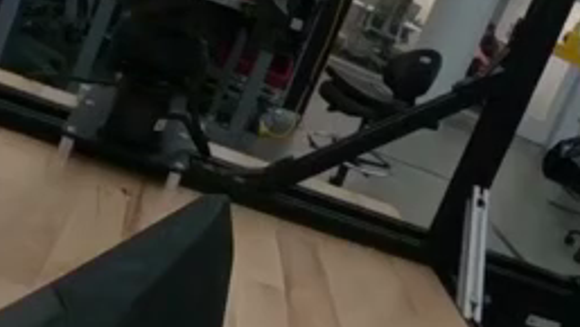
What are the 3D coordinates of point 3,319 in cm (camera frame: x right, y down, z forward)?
(-2.6, 1.4, 7.1)

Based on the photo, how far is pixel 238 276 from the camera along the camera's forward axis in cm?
62.8

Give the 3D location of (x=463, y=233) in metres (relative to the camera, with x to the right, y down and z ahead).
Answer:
(0.194, 0.077, 0.800)

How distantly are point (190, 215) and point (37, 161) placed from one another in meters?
0.631

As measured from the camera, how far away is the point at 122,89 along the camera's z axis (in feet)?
2.455

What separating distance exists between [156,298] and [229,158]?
2.648 ft

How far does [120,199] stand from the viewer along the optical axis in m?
0.681

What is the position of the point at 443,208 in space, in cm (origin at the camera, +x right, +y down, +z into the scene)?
(17.6, 5.1, 82.3)

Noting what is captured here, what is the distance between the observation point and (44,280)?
0.516 metres

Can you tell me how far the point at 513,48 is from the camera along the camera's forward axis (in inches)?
30.01

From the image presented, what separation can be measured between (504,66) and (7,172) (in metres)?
0.494

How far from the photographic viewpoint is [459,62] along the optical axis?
4.968 metres

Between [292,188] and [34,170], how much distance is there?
0.269m

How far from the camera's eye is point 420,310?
0.706 m

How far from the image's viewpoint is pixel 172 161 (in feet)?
2.471

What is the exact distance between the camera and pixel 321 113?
4199 millimetres

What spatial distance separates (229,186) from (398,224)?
20.8cm
